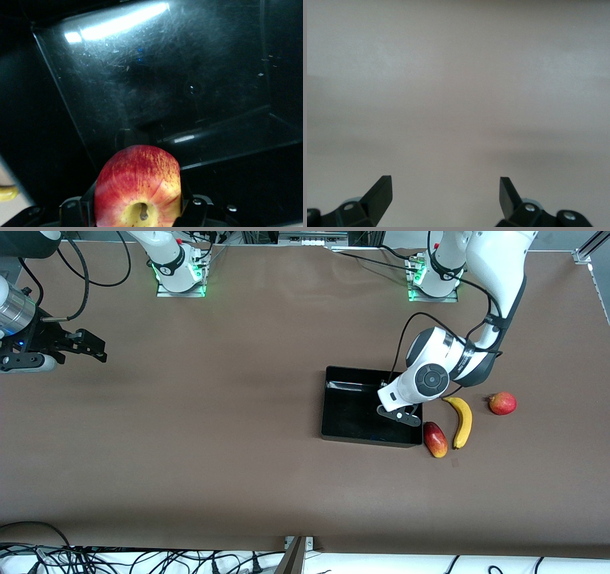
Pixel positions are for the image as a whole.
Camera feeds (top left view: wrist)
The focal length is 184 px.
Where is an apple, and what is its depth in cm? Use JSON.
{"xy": [138, 187], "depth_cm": 11.5}
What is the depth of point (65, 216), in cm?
9.8
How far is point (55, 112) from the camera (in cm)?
19.7
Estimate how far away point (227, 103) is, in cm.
22.2
